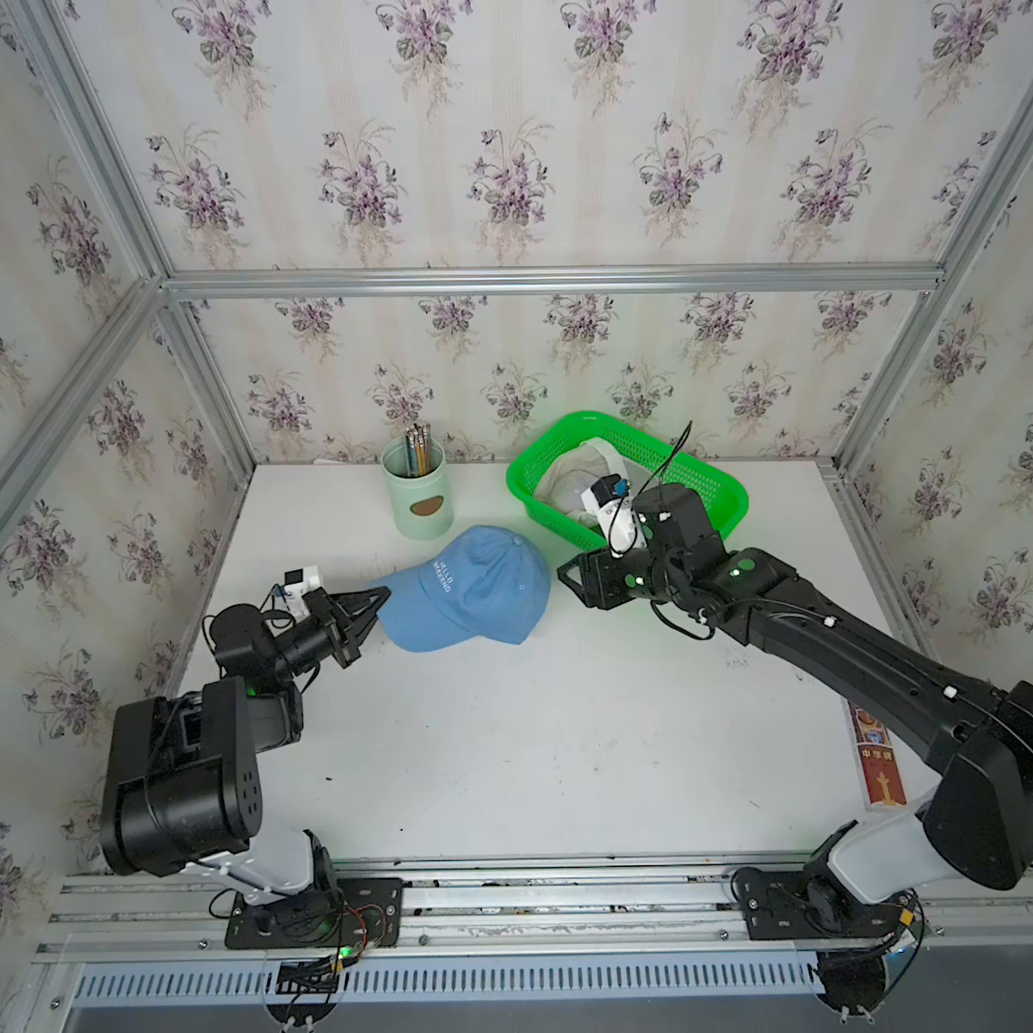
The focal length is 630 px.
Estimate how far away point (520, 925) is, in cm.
73.9
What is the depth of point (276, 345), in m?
1.078
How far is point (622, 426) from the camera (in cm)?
118.9
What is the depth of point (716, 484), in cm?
108.4
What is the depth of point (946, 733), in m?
0.442
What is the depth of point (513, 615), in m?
0.859
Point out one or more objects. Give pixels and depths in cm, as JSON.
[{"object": "bundle of coloured pencils", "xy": [417, 439], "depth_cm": 102.5}, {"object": "mint green pencil cup", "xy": [424, 506], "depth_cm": 103.4}]
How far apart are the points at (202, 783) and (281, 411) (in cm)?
84.7
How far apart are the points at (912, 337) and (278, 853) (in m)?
1.155
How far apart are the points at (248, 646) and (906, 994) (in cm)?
80.9
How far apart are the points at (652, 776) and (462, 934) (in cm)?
30.5
